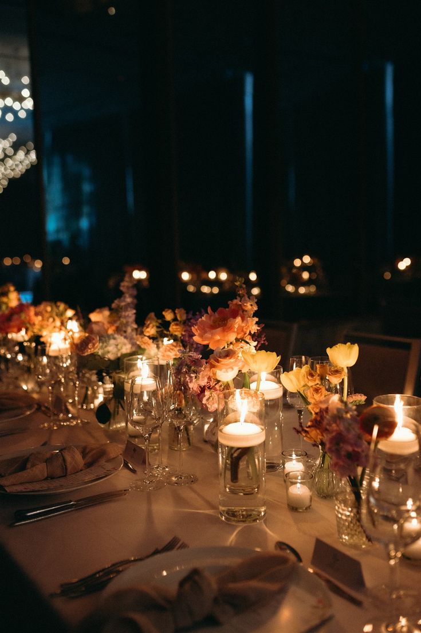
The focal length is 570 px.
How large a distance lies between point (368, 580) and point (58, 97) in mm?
8605

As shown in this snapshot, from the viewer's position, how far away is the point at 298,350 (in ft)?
13.7

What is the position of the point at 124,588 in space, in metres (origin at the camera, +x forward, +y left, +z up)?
(0.79, 0.12, -0.38)

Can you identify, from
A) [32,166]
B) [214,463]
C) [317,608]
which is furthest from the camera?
[32,166]

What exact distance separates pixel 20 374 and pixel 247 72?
617 cm

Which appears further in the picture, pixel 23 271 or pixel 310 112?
pixel 23 271

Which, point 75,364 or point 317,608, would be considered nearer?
point 317,608

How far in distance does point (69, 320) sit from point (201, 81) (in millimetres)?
6490

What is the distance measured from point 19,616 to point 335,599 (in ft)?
1.90

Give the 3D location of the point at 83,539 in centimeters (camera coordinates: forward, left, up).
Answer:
(104, 23, -41)

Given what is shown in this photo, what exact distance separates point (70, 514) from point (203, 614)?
500mm

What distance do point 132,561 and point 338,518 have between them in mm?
364

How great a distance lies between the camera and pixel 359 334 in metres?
2.37

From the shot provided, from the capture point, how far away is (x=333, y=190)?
724cm

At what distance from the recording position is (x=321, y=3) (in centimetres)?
554

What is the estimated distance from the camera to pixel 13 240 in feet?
28.3

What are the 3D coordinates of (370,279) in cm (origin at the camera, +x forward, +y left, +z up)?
(507, -144, 33)

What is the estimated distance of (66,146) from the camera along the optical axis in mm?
9859

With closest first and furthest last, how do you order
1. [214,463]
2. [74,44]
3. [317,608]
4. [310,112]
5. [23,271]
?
1. [317,608]
2. [214,463]
3. [74,44]
4. [310,112]
5. [23,271]

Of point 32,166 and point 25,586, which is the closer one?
point 25,586

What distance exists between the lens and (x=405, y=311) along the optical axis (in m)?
4.38

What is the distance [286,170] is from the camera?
24.0 ft

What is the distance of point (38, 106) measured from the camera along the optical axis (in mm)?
4730
